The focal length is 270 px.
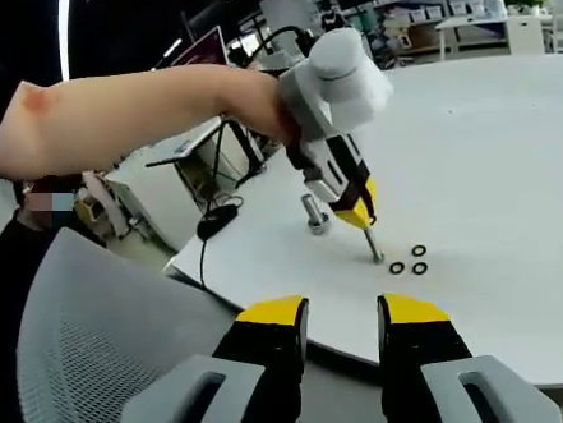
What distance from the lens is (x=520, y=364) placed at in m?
0.14

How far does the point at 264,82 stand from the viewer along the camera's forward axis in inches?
8.20

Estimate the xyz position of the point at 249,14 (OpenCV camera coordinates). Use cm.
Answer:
(-95.9, -442.1, 496.0)

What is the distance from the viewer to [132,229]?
135.96 inches

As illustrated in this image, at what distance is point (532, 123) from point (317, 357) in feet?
1.90

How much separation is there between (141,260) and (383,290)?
2.86 meters

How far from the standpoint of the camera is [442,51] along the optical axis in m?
2.27

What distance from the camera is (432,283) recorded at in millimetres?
265

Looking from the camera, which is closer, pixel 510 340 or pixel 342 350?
pixel 510 340

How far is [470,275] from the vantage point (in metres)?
0.24

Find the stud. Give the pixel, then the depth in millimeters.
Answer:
[374,247], 319 millimeters

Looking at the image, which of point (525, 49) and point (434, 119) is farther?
point (525, 49)

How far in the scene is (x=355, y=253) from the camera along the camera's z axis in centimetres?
36.2

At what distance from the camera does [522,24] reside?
1302 millimetres

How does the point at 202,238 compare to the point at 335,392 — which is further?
the point at 202,238

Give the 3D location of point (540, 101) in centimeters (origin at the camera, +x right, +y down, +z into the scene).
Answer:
(60.4, -24.6, 37.0)

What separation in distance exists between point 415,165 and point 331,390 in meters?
0.40

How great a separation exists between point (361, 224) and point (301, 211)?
0.23 metres
